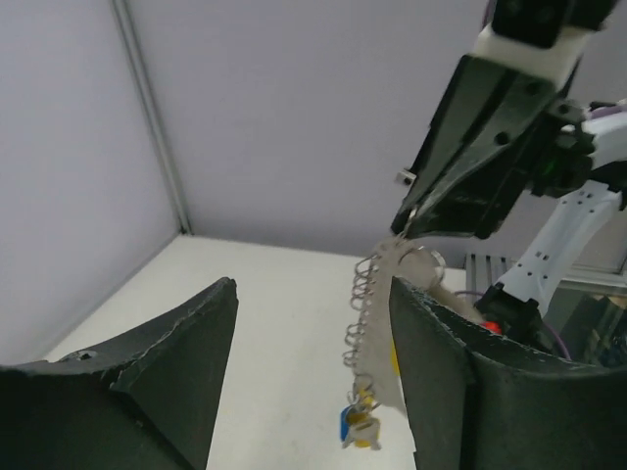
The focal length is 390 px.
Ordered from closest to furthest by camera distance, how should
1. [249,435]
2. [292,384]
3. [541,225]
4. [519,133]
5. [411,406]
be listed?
1. [411,406]
2. [519,133]
3. [249,435]
4. [292,384]
5. [541,225]

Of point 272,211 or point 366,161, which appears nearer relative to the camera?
point 366,161

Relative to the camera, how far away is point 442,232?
0.753ft

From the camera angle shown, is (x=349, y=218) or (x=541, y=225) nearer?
(x=541, y=225)

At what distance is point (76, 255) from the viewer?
75.1 cm

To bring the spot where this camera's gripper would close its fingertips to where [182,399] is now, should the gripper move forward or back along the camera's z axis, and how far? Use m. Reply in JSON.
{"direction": "back", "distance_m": 0.064}

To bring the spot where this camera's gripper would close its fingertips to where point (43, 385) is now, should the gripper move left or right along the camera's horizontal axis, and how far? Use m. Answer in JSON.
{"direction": "left", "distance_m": 0.032}

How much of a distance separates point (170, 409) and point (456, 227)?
0.202m

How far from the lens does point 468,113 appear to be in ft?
0.730

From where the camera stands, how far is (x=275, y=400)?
1.860 ft

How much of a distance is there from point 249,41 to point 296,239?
0.448 meters

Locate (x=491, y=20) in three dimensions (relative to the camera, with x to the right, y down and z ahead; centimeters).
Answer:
(10.6, -13.1, 22.7)

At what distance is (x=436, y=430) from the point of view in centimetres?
8.7

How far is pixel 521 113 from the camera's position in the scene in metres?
0.212

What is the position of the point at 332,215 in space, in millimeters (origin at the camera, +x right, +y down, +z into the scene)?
(43, -53, 883)

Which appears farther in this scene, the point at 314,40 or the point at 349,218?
the point at 349,218

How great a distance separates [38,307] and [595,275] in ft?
3.456

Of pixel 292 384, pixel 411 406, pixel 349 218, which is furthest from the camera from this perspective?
pixel 349 218

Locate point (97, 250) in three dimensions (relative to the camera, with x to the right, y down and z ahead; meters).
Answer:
(-0.452, 0.023, 0.797)

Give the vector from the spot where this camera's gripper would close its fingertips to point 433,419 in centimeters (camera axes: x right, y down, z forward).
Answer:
(2.8, 2.4, -6.0)

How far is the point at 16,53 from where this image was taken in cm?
61.1

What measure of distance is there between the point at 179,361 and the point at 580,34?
0.261 meters

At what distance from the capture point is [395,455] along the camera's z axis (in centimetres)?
48.5

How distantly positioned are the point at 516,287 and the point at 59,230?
77.5 centimetres

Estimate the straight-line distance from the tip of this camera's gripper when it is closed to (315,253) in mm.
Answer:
729

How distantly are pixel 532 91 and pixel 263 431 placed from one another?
0.507m

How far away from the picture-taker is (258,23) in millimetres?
703
